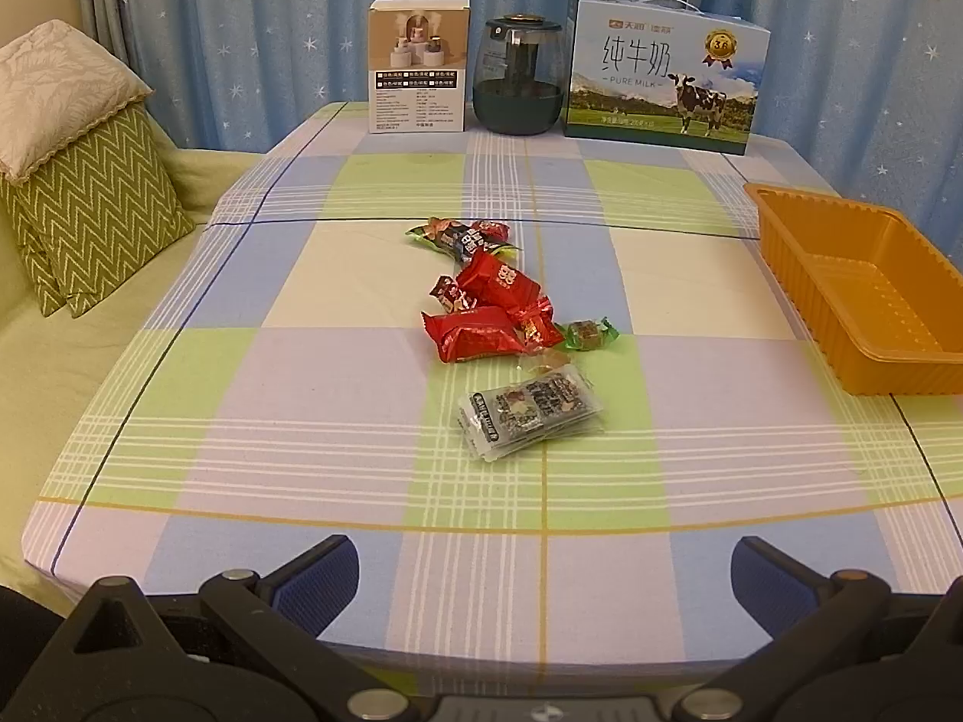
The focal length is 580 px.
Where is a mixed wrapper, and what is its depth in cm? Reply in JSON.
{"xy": [461, 236], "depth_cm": 47.1}
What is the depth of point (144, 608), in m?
0.071
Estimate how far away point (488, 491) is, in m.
0.326
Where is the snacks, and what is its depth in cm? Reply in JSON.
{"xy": [500, 301], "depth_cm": 42.9}
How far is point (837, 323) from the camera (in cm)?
39.9
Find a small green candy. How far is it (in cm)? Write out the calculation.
Position in the image: (588, 333)
Opposite edges: (564, 337), (618, 332)
Span in the image = sqrt((618 - 564)**2 + (337 - 332)**2) = 54 px
Real span ~ 4.1 cm
Depth = focal length * real span / span in the image = 580 * 4.1 / 54 = 44.0 cm
